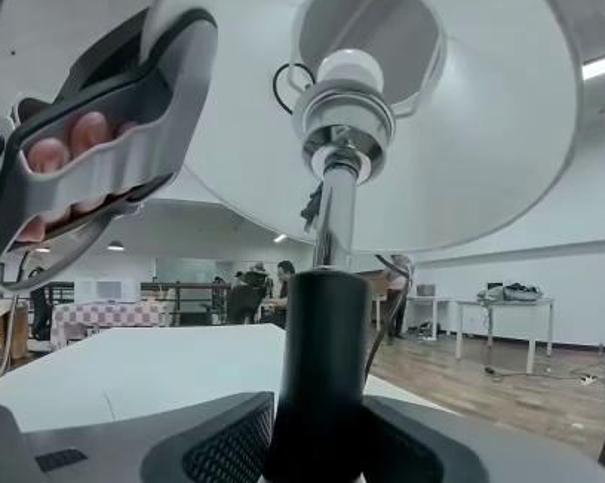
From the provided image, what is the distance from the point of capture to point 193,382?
298 millimetres

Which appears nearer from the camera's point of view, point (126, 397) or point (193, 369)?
point (126, 397)

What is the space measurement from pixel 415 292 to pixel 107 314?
5.107m

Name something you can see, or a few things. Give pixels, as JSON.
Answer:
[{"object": "bulb", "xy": [350, 64]}, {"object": "shade", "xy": [475, 107]}]

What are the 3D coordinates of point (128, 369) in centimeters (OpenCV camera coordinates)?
(-33.9, 22.6, 32.4)

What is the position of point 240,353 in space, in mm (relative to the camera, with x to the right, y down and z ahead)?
(-151, 262, 483)

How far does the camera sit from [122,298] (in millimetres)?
2149

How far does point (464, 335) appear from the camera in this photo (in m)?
3.179

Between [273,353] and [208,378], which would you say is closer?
[208,378]

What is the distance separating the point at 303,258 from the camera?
5.526 meters

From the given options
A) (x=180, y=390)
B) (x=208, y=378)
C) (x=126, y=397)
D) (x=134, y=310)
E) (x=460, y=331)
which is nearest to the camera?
(x=126, y=397)

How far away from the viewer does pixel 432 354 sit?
8.308 ft

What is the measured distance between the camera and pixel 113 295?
212.7 centimetres

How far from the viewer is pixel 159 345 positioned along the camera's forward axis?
50.9cm

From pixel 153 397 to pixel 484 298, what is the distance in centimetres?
301.1

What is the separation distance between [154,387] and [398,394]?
1.207ft

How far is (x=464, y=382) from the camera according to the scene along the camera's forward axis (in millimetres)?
1533

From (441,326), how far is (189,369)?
15.441ft
